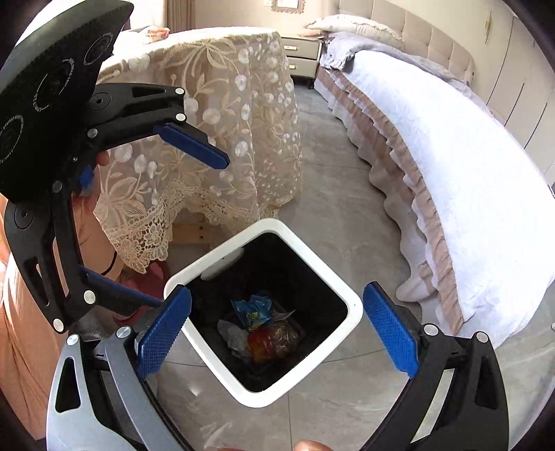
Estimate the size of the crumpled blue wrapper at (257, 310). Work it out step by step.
Actual size ≈ 8.3 cm
Edges: (237, 316), (273, 307)
Apparent size = √((273 − 237)² + (316 − 307)²) = 37 px
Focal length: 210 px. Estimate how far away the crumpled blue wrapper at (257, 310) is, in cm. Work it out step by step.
Depth = focal length × actual size ÷ apparent size = 210 × 8.3 ÷ 37 = 47.1 cm
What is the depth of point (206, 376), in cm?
40.2
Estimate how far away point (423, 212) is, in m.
0.455
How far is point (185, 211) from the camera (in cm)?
50.8
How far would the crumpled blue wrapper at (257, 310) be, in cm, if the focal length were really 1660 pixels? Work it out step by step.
Depth = focal length × actual size ÷ apparent size = 1660 × 8.3 ÷ 37 = 372.4 cm
